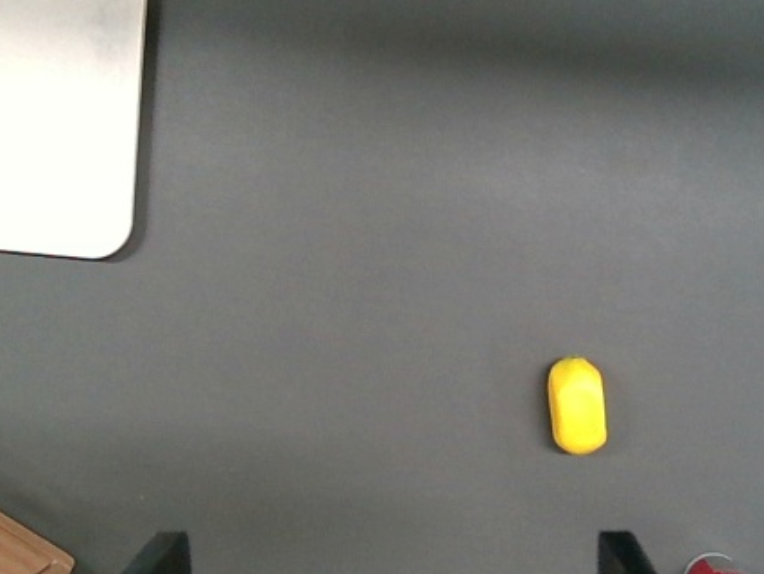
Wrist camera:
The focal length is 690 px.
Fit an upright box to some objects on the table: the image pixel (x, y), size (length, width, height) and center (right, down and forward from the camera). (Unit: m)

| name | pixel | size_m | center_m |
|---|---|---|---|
| yellow block | [574, 386] | [0.079, 0.043, 0.048] | [0.162, 0.099, 0.577] |

